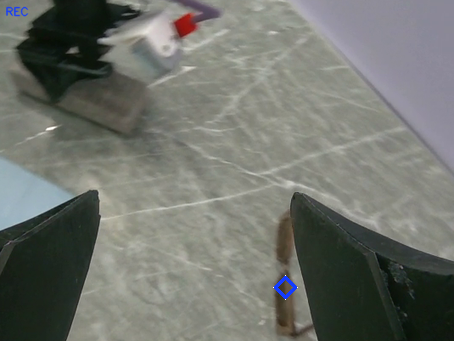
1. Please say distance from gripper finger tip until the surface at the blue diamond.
Approximately 0.293 metres.
